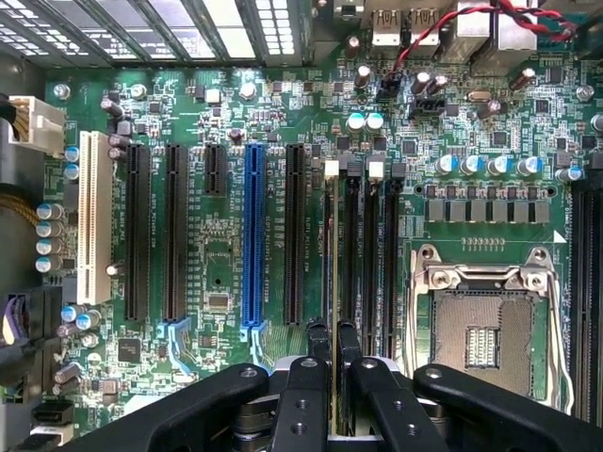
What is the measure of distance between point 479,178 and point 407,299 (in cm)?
7.2

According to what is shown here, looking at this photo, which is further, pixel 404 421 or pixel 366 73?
pixel 366 73

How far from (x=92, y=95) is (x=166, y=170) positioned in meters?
0.062

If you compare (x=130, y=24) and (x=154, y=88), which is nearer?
(x=130, y=24)

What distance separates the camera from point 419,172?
0.189 m

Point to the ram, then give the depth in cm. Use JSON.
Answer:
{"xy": [330, 264], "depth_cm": 18.9}

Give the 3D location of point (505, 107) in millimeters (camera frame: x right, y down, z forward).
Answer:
(104, -62, 187)

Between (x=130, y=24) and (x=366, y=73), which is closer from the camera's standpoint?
(x=130, y=24)

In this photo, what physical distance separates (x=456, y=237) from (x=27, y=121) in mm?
215

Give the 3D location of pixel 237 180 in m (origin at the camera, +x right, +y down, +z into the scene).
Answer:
(-0.033, -0.026, 0.194)

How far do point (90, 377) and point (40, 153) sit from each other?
12.3cm

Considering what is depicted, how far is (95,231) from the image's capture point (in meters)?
0.181

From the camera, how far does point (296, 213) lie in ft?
0.609

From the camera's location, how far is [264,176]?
0.189 metres

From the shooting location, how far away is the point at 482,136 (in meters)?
0.188

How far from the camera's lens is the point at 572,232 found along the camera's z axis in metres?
0.185

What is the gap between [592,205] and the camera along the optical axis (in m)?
0.183

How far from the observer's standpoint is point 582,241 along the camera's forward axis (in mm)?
181

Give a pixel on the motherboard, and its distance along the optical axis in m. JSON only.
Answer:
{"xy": [217, 283], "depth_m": 0.194}
